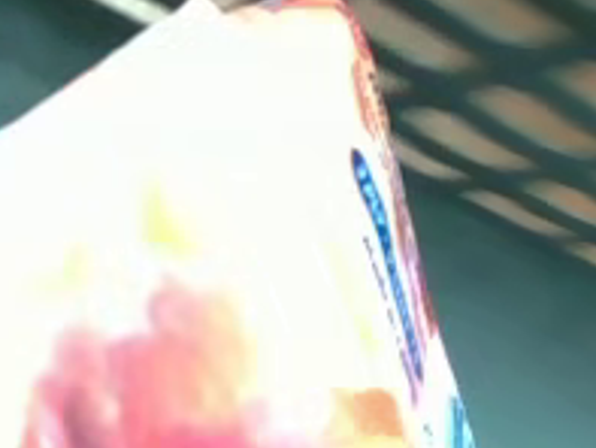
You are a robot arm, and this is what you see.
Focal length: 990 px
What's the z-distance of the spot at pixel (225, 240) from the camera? 66mm
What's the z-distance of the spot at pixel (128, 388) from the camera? 65mm
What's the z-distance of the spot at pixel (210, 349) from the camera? 65mm
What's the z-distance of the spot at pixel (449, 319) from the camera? 270mm
